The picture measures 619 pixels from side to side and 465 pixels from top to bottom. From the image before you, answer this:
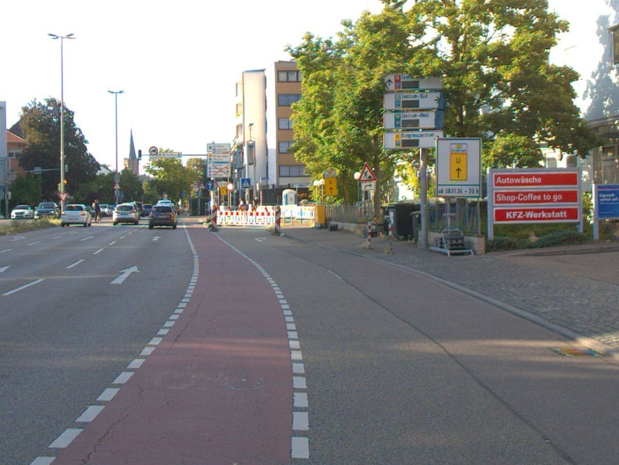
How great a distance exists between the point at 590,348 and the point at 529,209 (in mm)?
14649

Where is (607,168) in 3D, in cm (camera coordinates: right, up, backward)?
(1026, 212, -3083)

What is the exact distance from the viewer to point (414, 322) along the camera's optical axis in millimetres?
11655

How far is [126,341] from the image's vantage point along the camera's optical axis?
9.54 m

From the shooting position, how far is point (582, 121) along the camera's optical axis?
2626cm

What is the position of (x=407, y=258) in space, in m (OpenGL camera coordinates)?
(2.49, -0.64, -22.53)

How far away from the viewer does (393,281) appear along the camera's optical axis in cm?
1734

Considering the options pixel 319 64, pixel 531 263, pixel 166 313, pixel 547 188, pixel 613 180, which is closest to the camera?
pixel 166 313

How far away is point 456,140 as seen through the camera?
2471cm

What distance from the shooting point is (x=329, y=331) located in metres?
10.7

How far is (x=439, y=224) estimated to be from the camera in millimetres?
28025

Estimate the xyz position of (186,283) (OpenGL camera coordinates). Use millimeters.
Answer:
(-2352, -929, -16448)

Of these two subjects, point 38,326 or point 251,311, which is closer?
point 38,326

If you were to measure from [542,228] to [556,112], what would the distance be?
3.47 meters

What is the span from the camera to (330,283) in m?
16.9

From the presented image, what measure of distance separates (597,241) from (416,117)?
20.9 ft

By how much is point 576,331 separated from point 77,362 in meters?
6.06

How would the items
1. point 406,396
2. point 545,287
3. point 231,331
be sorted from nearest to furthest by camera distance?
point 406,396, point 231,331, point 545,287

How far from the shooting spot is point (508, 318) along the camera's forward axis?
1223cm

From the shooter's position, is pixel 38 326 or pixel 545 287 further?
pixel 545 287

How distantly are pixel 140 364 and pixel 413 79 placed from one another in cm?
2002

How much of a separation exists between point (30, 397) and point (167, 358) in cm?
191

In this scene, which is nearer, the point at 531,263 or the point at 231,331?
the point at 231,331
